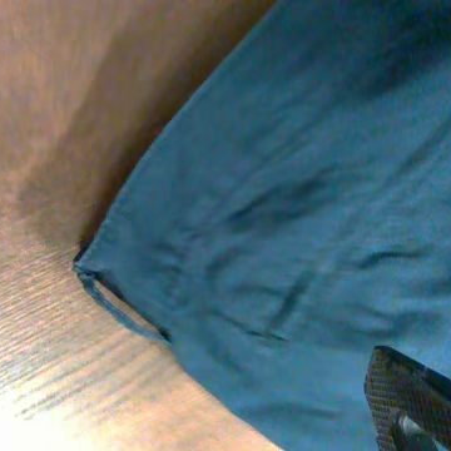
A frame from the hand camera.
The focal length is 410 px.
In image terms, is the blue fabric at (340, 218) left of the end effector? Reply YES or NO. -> NO.
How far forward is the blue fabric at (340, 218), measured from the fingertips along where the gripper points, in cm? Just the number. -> 10.2
